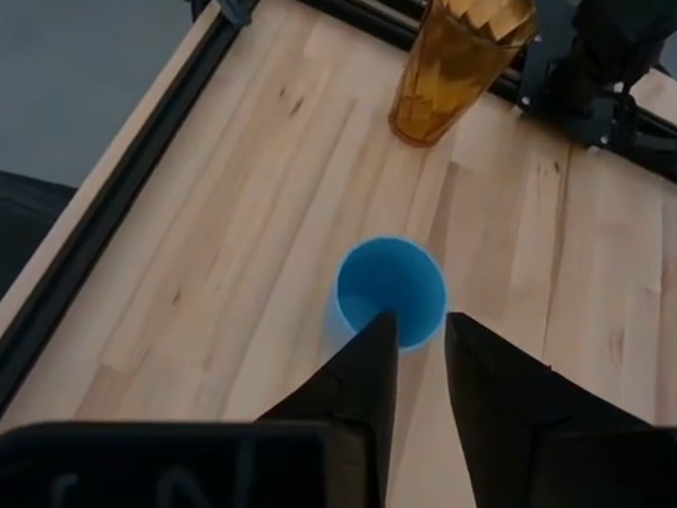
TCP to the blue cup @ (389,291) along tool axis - 246 millimetres.
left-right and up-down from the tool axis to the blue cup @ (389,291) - Left by 8 millimetres, down by 97 millimetres.
